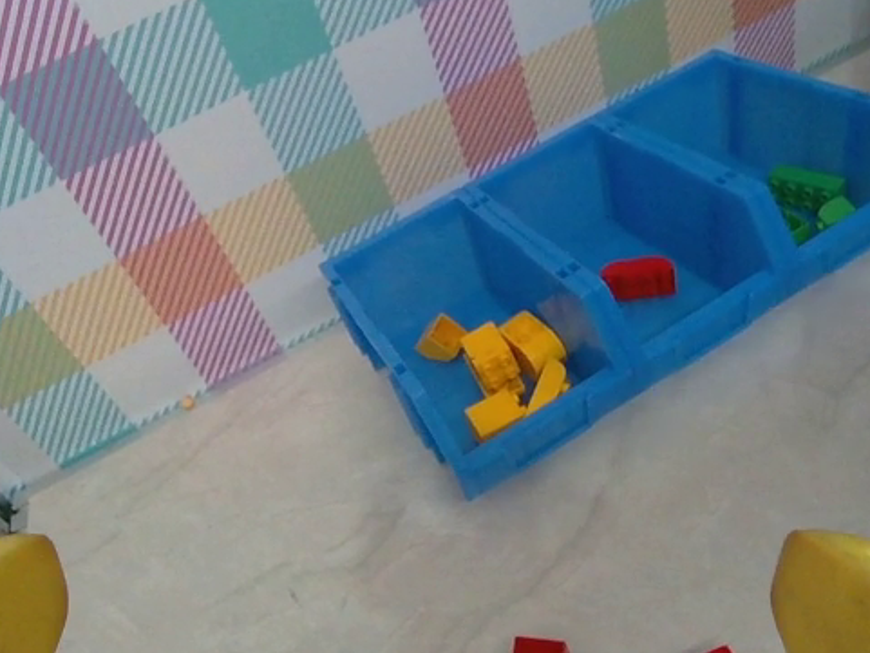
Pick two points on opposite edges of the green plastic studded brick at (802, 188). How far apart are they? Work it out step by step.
Physical size ≈ 6.2 cm
Edge pixels: (768, 181), (839, 196)
Size in pixels = sqrt((839 - 768)^2 + (196 - 181)^2) = 73 px
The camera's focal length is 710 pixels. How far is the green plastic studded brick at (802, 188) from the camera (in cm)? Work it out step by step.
Depth = focal length * physical size / size in pixels = 710 * 6.2 / 73 = 60.3 cm
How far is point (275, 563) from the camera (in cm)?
55.7
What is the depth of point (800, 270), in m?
0.553
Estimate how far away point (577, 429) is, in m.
0.531
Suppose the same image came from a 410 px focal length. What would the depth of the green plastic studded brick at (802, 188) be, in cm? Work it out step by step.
Depth = focal length * physical size / size in pixels = 410 * 6.2 / 73 = 34.8 cm
